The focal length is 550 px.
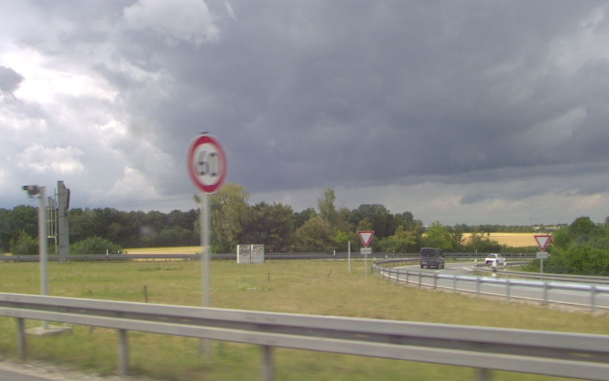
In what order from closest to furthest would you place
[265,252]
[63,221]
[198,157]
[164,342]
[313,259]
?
1. [198,157]
2. [164,342]
3. [63,221]
4. [313,259]
5. [265,252]

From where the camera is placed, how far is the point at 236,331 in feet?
17.3

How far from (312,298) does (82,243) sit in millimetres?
51727

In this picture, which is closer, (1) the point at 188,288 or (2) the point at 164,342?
(2) the point at 164,342

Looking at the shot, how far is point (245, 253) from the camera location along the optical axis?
58163mm

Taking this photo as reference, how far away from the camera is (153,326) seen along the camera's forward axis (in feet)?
18.9

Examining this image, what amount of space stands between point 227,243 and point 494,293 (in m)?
51.4

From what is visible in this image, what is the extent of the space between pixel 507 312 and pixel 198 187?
12.7 metres

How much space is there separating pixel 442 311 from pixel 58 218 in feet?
145

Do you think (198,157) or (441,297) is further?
(441,297)

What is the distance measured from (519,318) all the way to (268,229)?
209 feet

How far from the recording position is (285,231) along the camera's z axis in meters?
77.7

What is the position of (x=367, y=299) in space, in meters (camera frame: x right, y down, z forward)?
(2.22, 3.76, 19.64)

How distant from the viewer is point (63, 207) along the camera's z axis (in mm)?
50830

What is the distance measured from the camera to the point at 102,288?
21.8m

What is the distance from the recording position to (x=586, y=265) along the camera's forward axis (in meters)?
68.6

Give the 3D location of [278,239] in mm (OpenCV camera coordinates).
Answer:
(-3619, 6555, 75208)

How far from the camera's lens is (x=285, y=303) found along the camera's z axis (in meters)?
17.4

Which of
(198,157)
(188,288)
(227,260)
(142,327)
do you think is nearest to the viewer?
(142,327)

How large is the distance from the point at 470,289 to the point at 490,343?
671 inches

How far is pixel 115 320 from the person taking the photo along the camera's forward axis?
19.8ft

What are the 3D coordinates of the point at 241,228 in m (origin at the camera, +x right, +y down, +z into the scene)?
(-8.36, 4.74, 71.99)

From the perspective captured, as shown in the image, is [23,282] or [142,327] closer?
[142,327]
